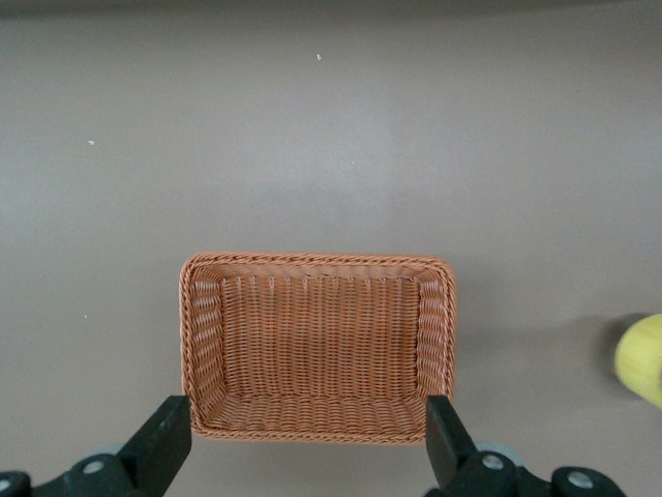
is the camera less than 100 cm away from pixel (145, 75)
Yes
How far is pixel (221, 284) located from pixel (574, 110), in centimeters?
It comes to 53.1 cm.
how far pixel (481, 300) from pixel (145, 75)
Answer in centimeters.
roughly 55.4 cm
From where this photo was taken, how far away is pixel (574, 110), in centimeters?
It's roughly 53.1 cm from the lens.
